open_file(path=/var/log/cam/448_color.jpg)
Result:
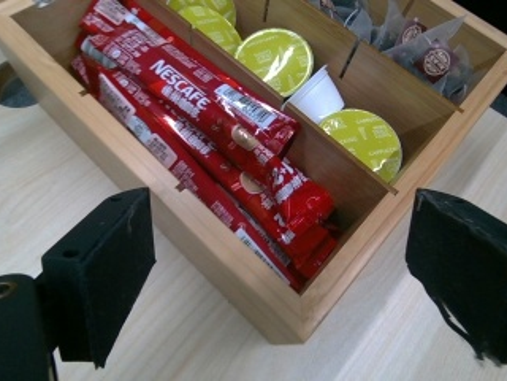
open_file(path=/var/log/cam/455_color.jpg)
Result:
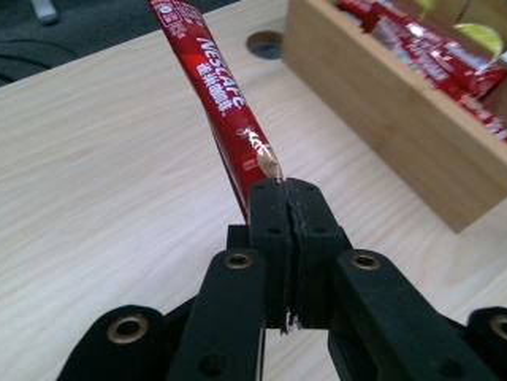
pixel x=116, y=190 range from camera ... 0.262 metres
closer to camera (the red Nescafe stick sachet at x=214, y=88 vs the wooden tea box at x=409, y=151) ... the red Nescafe stick sachet
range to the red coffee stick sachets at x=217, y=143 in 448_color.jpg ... 0.164 metres
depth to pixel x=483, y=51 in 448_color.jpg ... 0.223 metres
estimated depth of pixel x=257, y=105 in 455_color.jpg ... 0.317 metres
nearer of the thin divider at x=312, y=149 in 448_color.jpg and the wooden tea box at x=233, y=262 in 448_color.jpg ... the wooden tea box
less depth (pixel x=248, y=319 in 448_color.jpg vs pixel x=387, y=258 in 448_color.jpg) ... pixel x=248, y=319 in 448_color.jpg
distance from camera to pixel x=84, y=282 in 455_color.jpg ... 0.226 metres
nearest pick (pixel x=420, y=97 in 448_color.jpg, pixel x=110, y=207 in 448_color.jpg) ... pixel x=110, y=207 in 448_color.jpg
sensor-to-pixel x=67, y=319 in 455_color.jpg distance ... 0.213 metres
